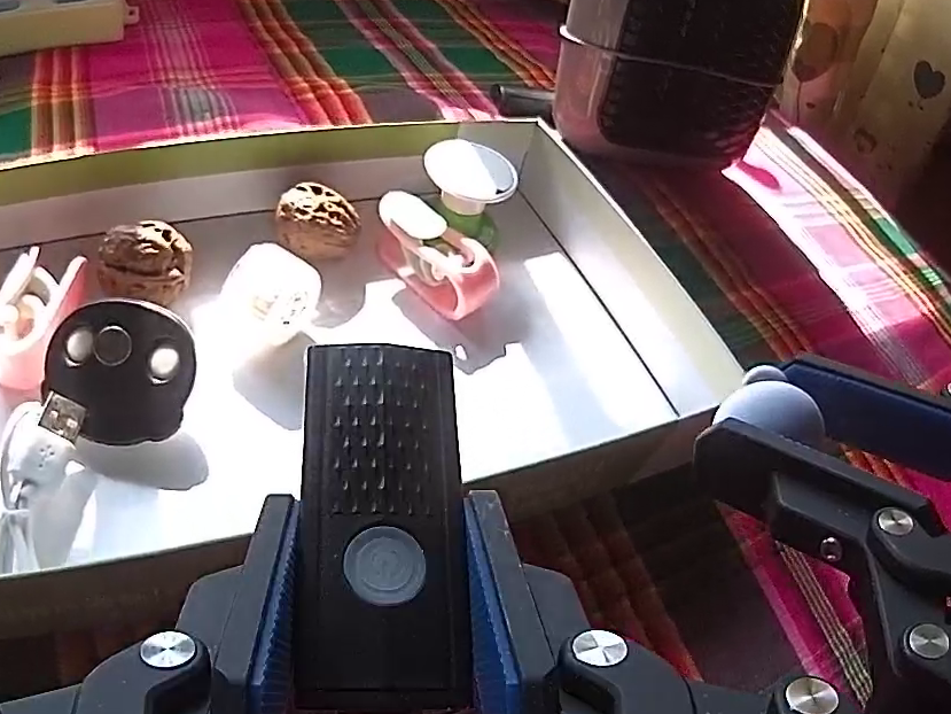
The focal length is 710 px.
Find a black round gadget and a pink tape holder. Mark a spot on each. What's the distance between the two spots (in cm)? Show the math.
Black round gadget: at (119, 381), depth: about 18.5 cm
Pink tape holder: at (438, 266), depth: about 23.2 cm
Gap across the image: about 9.8 cm
Depth gap = 23.2 - 18.5 = 4.7 cm
Straight-line distance = sqrt(gap across the image^2 + depth gap^2) = sqrt(9.8^2 + 4.7^2) = 10.9 cm
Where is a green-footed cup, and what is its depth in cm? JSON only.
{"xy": [469, 183], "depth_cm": 24.5}
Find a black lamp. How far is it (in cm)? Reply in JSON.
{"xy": [381, 530], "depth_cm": 10.8}
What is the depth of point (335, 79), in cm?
35.7
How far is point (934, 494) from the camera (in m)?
0.220
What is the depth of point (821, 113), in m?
0.455
